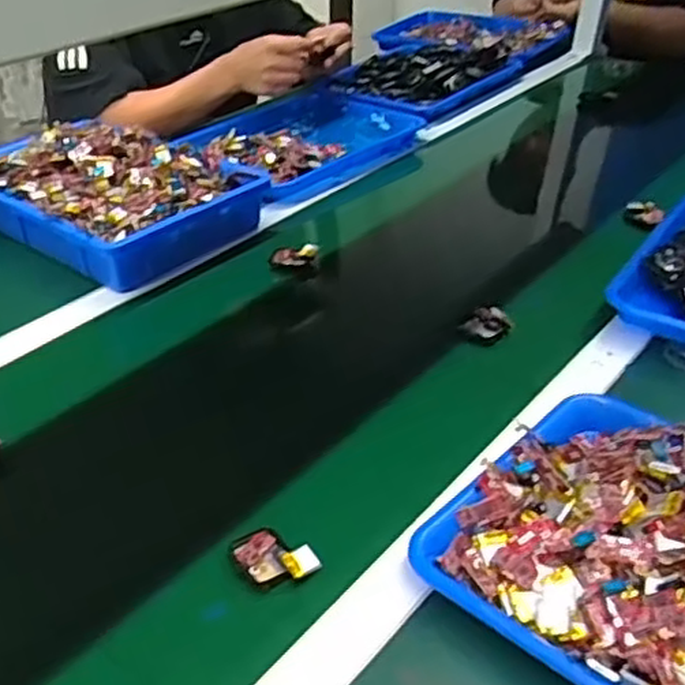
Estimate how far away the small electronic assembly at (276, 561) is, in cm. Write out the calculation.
Edge pixels: (231, 558), (319, 558)
Actual span ≈ 6.0 cm
Span in the image = 319 - 231 = 88 px
Focal length ≈ 760 px
Distance from the camera = focal length × actual span / span in the image = 760 × 6.0 / 88 = 51.8 cm
